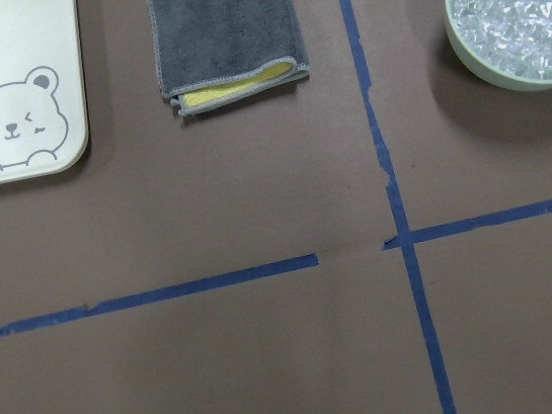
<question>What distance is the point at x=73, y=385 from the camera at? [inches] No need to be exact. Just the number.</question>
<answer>15</answer>
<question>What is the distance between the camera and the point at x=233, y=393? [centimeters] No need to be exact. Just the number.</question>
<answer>36</answer>
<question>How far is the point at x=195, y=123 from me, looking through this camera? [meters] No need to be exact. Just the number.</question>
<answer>0.40</answer>
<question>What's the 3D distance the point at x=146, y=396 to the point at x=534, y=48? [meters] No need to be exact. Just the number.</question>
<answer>0.40</answer>
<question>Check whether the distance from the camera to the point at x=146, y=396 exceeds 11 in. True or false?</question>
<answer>true</answer>
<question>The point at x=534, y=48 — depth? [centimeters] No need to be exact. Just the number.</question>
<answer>35</answer>
